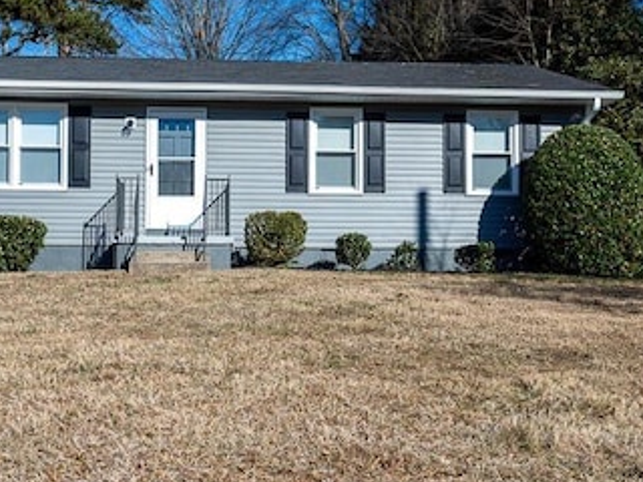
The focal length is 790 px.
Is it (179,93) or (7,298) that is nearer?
(7,298)

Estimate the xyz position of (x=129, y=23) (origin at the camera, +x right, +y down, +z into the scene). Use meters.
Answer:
(-5.42, -6.11, 22.25)

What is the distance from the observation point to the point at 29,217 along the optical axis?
11297mm

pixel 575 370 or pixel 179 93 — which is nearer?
pixel 575 370

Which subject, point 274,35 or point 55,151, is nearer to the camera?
point 55,151

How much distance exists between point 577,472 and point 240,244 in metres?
9.06

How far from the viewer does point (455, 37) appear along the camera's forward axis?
70.9 feet

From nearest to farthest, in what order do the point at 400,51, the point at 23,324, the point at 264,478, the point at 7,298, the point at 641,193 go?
1. the point at 264,478
2. the point at 23,324
3. the point at 7,298
4. the point at 641,193
5. the point at 400,51

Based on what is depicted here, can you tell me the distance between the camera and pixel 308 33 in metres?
24.8

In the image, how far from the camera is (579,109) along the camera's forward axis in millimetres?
12714

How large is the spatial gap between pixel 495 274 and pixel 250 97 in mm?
4347

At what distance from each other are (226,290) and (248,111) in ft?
15.6

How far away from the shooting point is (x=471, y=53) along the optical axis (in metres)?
21.8

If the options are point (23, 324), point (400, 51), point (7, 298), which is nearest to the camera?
point (23, 324)

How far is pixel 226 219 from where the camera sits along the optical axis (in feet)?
38.5

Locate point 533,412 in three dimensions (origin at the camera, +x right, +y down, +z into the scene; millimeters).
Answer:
(1007, 824, 3806)

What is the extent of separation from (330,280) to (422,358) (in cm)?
437

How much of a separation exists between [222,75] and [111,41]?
9.30m

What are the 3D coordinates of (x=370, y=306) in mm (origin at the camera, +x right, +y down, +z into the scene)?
(436, 593, 7139)

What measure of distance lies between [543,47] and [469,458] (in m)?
19.7

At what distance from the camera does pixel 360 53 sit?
23917 mm

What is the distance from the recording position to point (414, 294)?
8.11 m

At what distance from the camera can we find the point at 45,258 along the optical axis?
37.6 feet
